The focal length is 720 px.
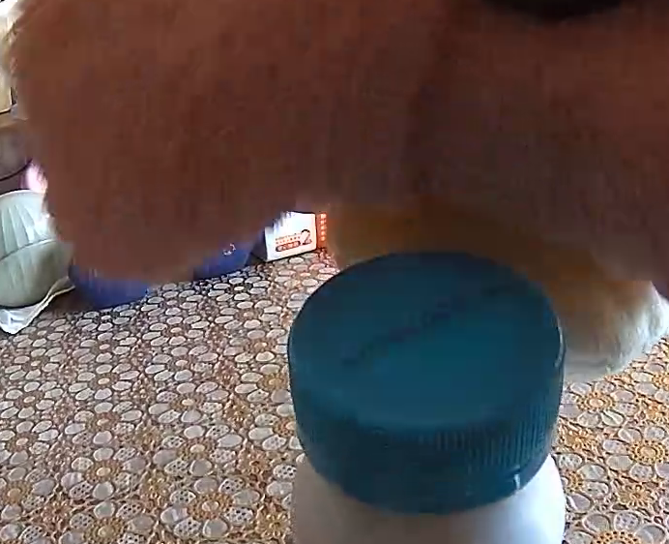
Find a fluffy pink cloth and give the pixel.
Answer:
(533, 69)

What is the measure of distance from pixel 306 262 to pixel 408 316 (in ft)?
1.468

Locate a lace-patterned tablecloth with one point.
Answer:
[1,514]

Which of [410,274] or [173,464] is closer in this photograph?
[410,274]

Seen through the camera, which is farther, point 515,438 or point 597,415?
point 597,415

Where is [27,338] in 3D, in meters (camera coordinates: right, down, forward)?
(-0.212, 0.039, 0.467)

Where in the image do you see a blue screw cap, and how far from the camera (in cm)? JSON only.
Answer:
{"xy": [426, 378], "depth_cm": 8.1}

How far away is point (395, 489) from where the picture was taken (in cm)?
8.3

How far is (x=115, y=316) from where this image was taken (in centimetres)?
48.2

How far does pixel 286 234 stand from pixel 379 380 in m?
0.453

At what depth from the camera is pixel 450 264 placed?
95 mm

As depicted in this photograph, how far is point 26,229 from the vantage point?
49.1cm

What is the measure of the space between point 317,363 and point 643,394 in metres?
0.301

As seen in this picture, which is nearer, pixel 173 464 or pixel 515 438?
pixel 515 438

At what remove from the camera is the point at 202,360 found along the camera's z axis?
41.6 cm

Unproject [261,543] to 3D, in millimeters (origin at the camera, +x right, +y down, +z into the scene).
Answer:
(-31, 105, 271)

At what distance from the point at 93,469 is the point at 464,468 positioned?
29.0 centimetres

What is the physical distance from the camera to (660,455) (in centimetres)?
29.3

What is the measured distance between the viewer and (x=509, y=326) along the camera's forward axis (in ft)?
0.280

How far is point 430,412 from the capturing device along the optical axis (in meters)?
0.078
